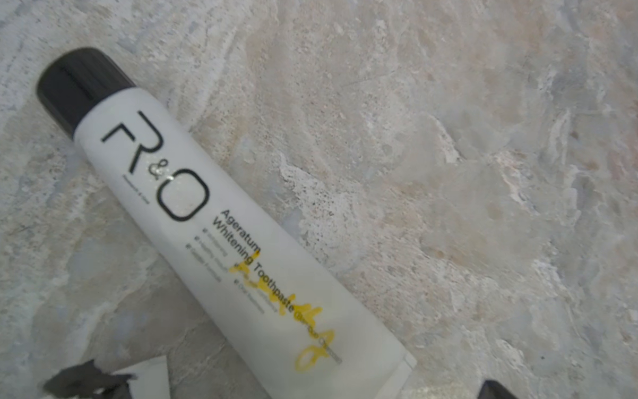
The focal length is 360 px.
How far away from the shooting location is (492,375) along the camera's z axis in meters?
0.155

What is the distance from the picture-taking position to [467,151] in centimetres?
17.6

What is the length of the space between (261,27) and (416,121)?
3.29 inches

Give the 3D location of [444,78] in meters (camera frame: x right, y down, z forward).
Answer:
(0.063, -0.058, 0.182)

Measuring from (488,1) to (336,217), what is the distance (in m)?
0.150

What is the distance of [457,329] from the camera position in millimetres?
155

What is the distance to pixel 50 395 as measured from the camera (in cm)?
11.4

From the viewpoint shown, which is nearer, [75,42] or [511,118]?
[75,42]

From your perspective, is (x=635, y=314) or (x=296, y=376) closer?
(x=296, y=376)

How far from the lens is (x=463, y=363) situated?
152 mm

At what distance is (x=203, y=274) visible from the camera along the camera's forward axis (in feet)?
0.367

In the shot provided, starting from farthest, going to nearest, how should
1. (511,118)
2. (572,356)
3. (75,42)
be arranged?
(511,118) > (572,356) > (75,42)

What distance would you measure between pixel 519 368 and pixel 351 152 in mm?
113

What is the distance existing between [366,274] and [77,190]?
115mm

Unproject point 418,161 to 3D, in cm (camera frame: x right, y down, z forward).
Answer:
(4.6, -1.7, 16.8)

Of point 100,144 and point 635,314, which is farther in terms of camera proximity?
point 635,314

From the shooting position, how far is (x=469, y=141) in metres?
0.177

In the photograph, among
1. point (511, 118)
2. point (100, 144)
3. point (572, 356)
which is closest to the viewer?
point (100, 144)

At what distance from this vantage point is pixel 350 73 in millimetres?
169

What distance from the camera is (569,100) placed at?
7.86 inches

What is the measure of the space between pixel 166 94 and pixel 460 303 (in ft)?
0.491

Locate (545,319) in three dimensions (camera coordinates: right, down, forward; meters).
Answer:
(0.102, 0.050, 0.166)
